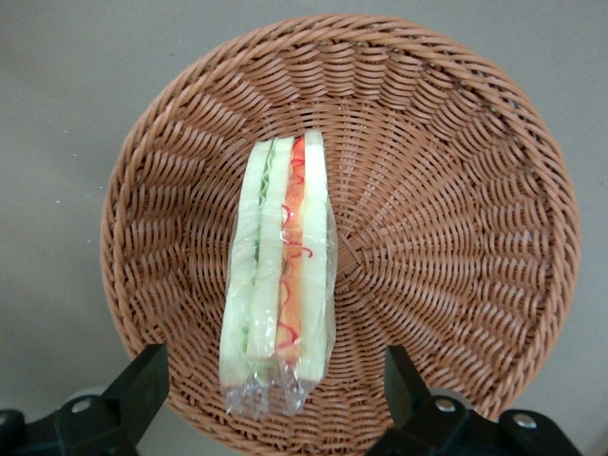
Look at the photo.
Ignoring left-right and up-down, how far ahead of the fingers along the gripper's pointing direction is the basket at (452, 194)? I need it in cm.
10.2 cm

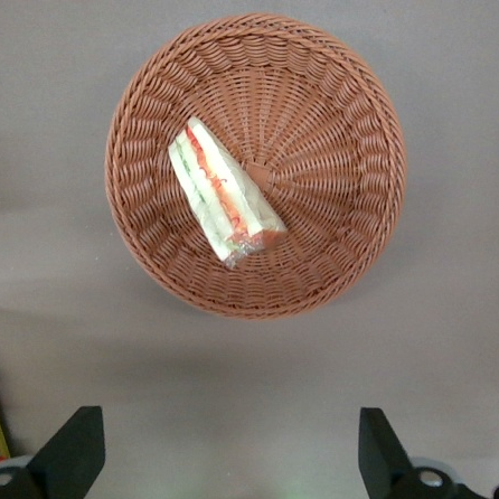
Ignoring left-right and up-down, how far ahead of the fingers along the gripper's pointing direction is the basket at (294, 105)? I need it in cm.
30.4 cm

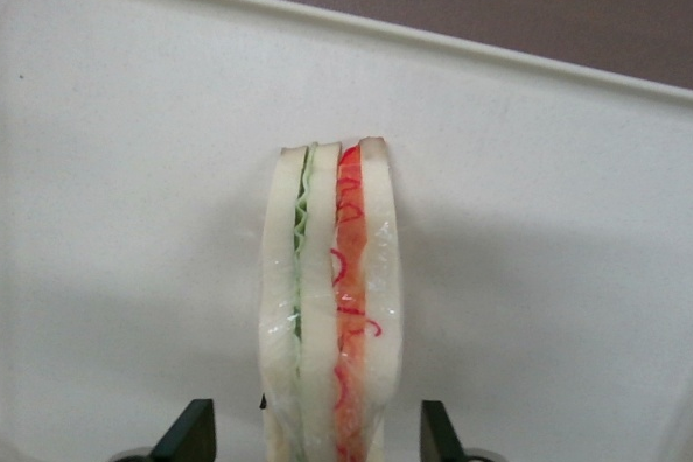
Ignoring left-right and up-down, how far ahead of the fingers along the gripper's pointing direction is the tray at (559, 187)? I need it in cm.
5.2 cm

